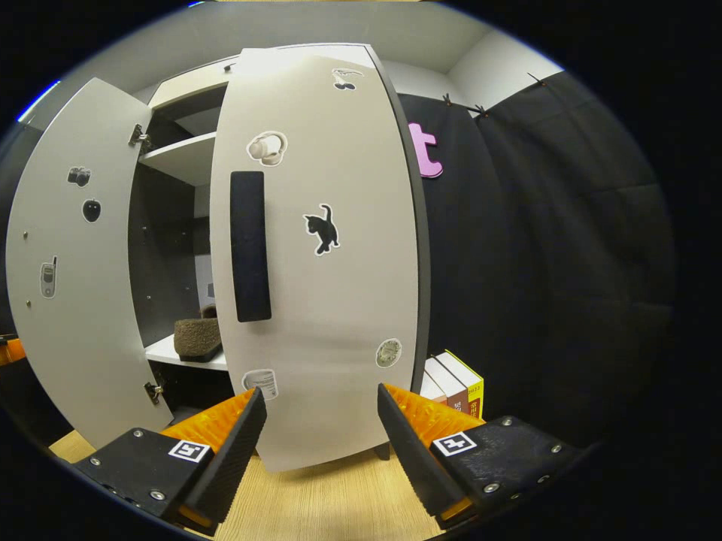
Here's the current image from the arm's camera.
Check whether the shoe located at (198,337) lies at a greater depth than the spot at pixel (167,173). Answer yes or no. no
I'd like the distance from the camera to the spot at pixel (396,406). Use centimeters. 11.4 cm
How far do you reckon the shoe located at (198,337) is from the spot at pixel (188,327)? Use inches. 1.0 in
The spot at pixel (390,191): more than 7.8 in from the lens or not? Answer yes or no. yes
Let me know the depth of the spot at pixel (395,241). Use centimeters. 33.5 cm
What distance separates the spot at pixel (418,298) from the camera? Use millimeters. 360 mm
